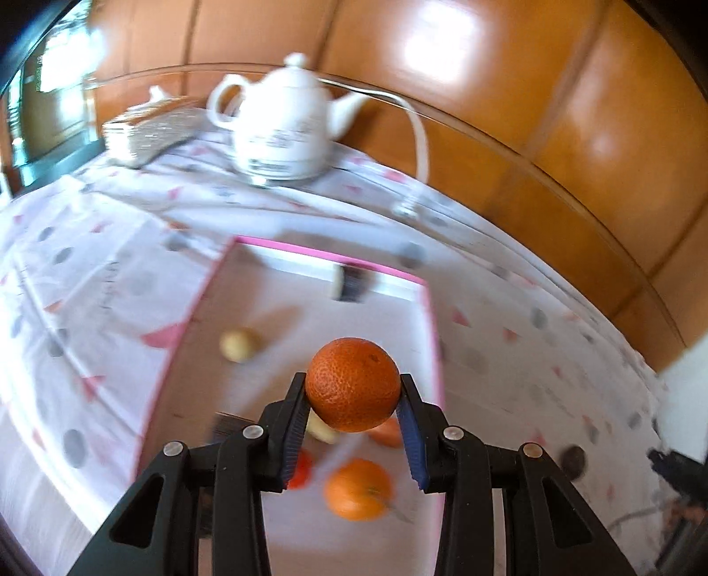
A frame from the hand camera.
Operator: Who is nearer to the camera, the white teapot at (283, 129) or the yellowish fruit at (239, 344)?
Robot: the yellowish fruit
Operator: Distance to the spot at (566, 385) exceeds distance to the small red fruit at (302, 471) by how much, in centimetres?
Robot: approximately 14.8 cm
Operator: Compare the spot at (295, 526) with the spot at (434, 382): which one is closer to the camera?
Robot: the spot at (295, 526)
Operator: At what distance from the camera does the spot at (349, 445) appear, in centimetres?
Robot: approximately 17.4 cm
Operator: What's the z-distance of the spot at (408, 173) from the camera, in centimetres?
Robot: approximately 42.3 cm
Operator: Does the spot at (439, 517) fall at a range of less than 30 cm from the camera? True or false?
Robot: true
Operator: The small red fruit at (302, 471) to the white teapot at (283, 129), how far, in centimetres?
Robot: approximately 36.0 cm
